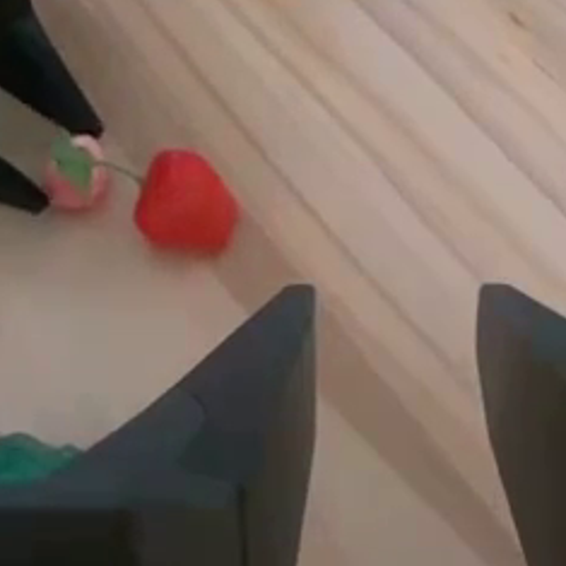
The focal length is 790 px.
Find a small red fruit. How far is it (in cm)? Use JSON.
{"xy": [186, 208], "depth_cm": 30.1}
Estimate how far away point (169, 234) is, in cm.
30.2
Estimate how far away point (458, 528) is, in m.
0.278
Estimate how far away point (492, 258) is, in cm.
33.7
